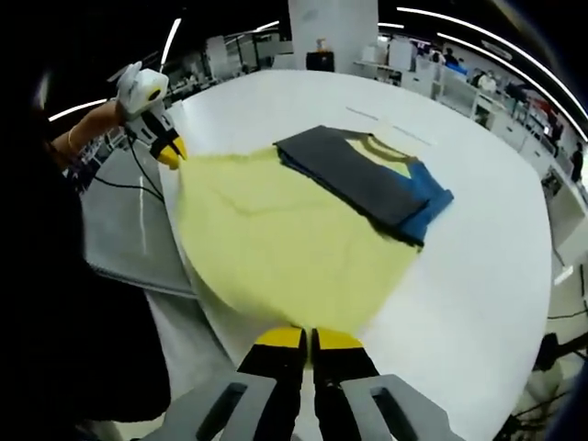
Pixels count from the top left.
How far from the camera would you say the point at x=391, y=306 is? 19.3 centimeters
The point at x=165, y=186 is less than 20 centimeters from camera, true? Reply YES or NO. NO
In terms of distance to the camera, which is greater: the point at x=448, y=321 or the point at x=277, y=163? the point at x=277, y=163
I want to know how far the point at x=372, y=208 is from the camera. 25.8 centimeters
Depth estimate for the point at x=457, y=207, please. 26.5 centimeters
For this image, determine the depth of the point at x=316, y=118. 47.4 centimeters
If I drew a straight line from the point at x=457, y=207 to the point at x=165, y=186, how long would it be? 61.0 centimeters
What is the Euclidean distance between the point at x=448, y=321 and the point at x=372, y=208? 18.3 centimeters
